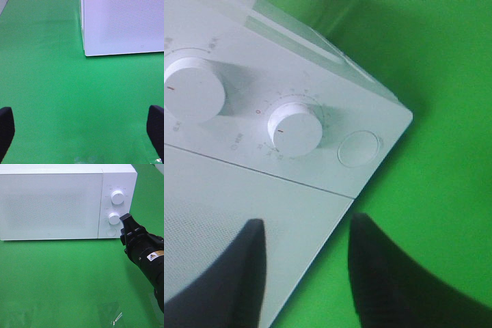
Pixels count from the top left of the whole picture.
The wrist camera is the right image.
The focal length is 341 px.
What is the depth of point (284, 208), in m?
0.282
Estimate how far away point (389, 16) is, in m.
0.362
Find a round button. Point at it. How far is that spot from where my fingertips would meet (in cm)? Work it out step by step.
Where the fingertips would meet: pixel (300, 240), depth: about 12.0 cm
Round button: pixel (358, 148), depth: about 26.8 cm
Forward = object depth - fingertip depth = 26.8 - 12.0 = 14.8 cm
Right of the fingertips: about 4.6 cm
Down from the fingertips: about -3.4 cm
Straight-line distance = sqrt(forward^2 + right^2 + down^2) = sqrt(14.8^2 + 4.6^2 + (-3.4)^2) = 15.9 cm
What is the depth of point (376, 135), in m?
0.267
